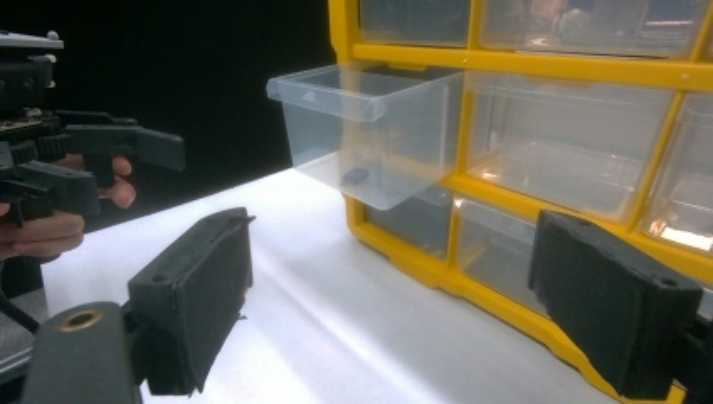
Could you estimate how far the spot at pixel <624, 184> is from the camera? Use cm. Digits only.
21.4
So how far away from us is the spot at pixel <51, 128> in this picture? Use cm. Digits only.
25.4
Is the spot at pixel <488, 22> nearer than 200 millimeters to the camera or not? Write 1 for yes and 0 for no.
0
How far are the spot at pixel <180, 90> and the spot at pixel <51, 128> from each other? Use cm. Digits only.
38.8
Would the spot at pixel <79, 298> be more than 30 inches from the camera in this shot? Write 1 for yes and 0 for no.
0
